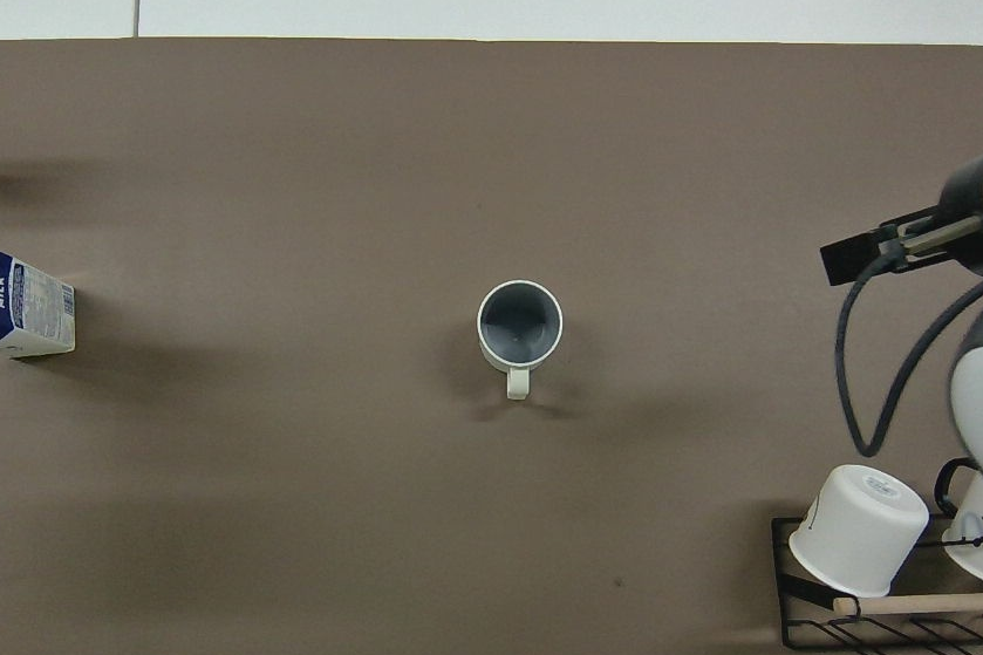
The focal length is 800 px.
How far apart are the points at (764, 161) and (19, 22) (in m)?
0.851
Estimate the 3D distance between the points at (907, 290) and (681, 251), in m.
0.248
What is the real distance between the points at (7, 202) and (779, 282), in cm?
84.8
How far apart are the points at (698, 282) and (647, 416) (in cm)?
15.8
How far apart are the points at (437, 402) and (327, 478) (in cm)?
14.1
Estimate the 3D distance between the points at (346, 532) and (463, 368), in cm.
21.2
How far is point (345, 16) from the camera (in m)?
0.903
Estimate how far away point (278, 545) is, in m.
0.842
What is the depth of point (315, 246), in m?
0.876
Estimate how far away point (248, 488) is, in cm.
84.4
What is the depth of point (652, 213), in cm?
87.6
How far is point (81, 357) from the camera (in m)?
0.850
